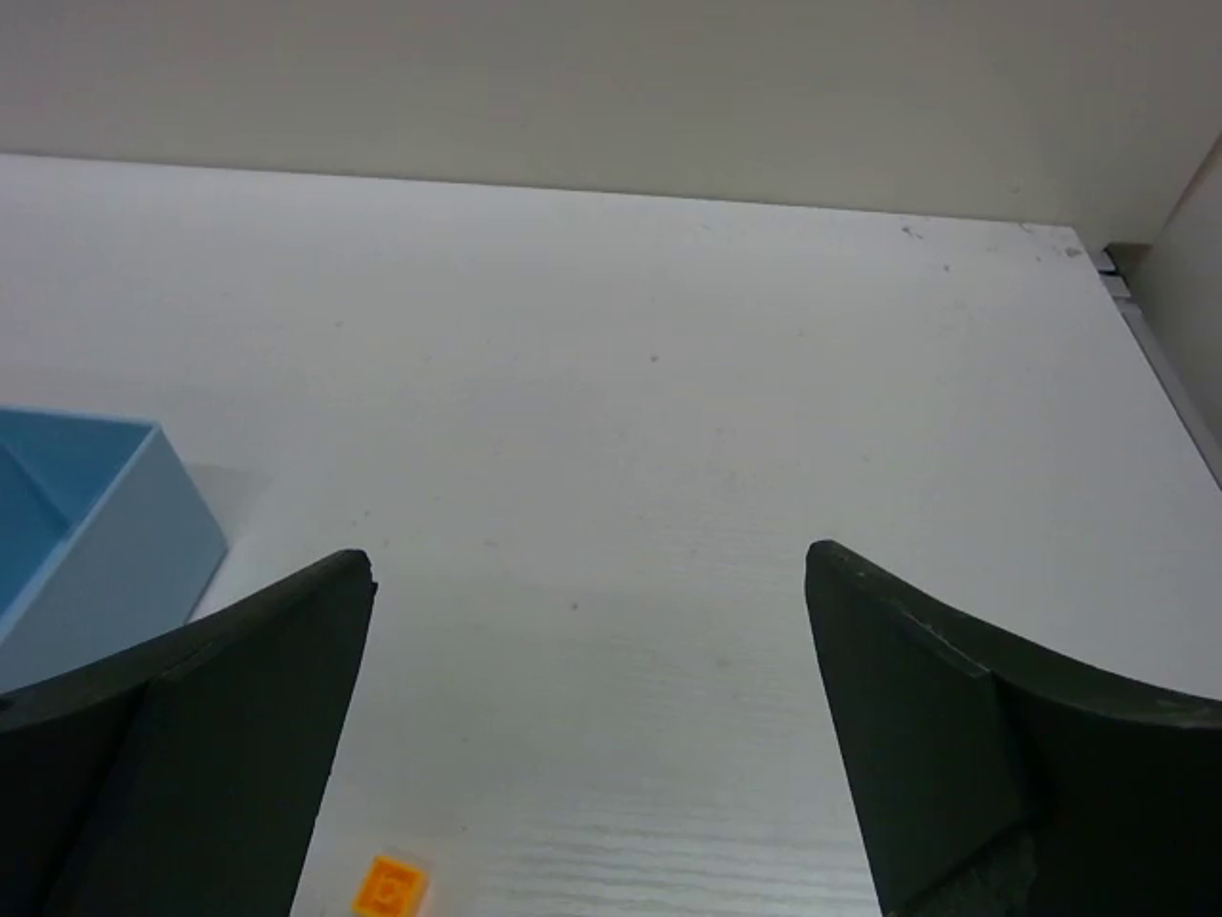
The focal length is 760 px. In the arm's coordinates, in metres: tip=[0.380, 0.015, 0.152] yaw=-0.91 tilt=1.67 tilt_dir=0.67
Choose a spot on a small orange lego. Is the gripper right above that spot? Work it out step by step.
Small orange lego: pixel (409, 887)
Where the gripper would land: (595, 813)
Offset right in the image ≈ -0.055 m
Offset up in the image ≈ -0.022 m
Image right, in the arm's axes = (cos(yaw), sin(yaw)) = (cos(-0.91), sin(-0.91)) = (0.614, -0.790)
Image up, in the arm's axes = (-sin(yaw), cos(yaw)) = (0.790, 0.614)
Move = offset right * image right + offset up * image up = -0.055 * (0.614, -0.790) + (-0.022) * (0.790, 0.614) = (-0.051, 0.030) m
New position = tip + move = (0.380, 0.015) + (-0.051, 0.030) = (0.329, 0.045) m
Length of the move = sqrt((-0.051)^2 + 0.030^2) = 0.059 m
Lined up (within 0.02 m)? 0.059 >= 0.02, so no
